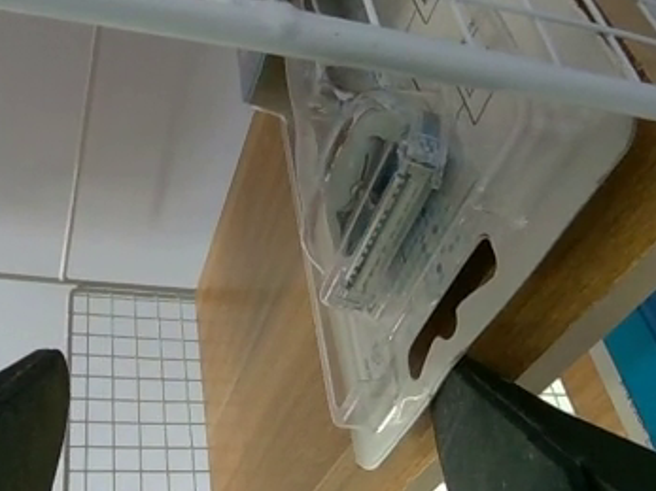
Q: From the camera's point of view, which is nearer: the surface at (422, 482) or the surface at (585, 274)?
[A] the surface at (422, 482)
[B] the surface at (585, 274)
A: B
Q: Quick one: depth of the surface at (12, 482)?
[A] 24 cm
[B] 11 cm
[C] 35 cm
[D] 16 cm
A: B
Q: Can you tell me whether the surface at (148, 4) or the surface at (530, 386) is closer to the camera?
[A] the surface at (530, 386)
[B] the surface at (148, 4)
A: B
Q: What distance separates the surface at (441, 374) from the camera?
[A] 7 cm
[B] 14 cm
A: B
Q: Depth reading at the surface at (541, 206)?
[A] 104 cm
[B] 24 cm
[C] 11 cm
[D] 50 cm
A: C
